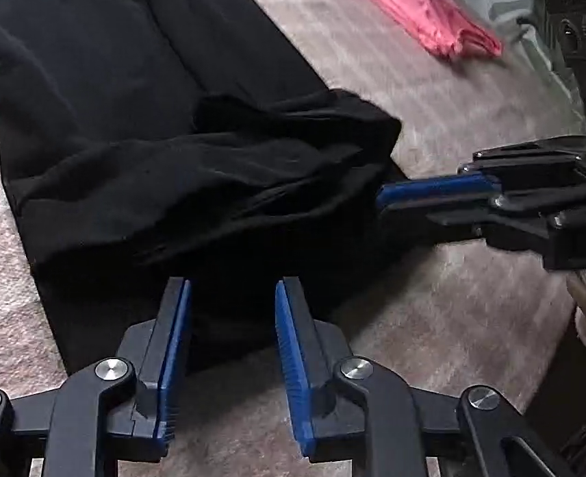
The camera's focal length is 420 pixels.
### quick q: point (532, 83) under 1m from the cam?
yes

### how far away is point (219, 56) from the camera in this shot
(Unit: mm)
208mm

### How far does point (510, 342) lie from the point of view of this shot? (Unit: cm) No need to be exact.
22cm

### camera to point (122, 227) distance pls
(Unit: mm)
121mm

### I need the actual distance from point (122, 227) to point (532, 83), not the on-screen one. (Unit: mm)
631mm

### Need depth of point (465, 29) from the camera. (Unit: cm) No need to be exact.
42cm

